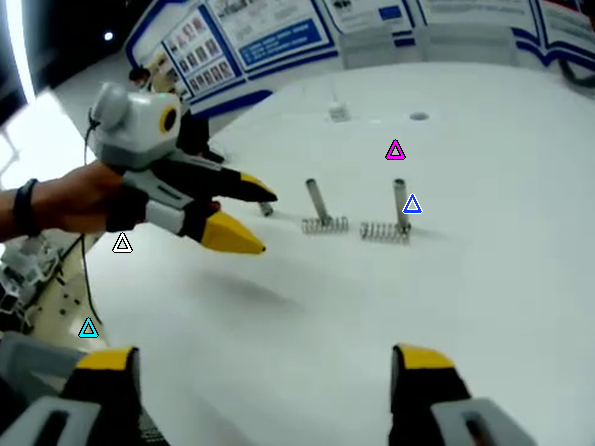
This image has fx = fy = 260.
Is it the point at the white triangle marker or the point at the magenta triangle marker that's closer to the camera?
Looks like the point at the magenta triangle marker.
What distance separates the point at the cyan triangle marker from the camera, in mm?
About 1441 millimeters.
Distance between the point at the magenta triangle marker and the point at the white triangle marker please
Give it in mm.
578 millimeters
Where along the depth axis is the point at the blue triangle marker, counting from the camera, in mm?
Estimated at 271 millimeters.
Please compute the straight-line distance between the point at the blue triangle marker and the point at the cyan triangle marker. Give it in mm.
I get 2321 millimeters.
